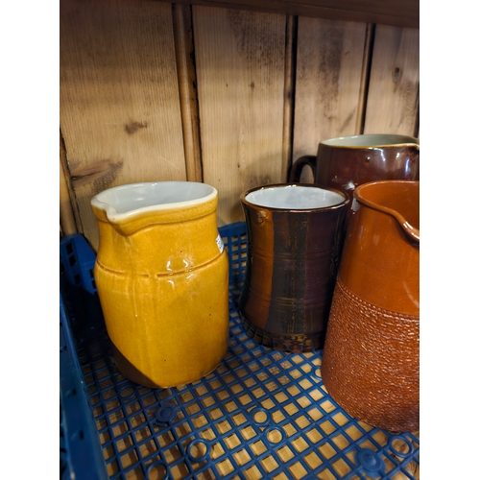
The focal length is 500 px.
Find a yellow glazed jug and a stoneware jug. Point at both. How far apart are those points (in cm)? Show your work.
Yellow glazed jug: pixel (162, 279), depth ~ 37.5 cm
Stoneware jug: pixel (377, 309), depth ~ 34.7 cm
Difference in the image plane ~ 15.4 cm
Depth difference = 37.5 - 34.7 = 2.8 cm
Distance = sqrt(difference in the image plane**2 + depth difference**2) = sqrt(15.4**2 + 2.8**2) = 15.7 cm
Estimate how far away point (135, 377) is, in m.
0.410
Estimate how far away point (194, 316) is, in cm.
39.6
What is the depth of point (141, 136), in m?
0.451
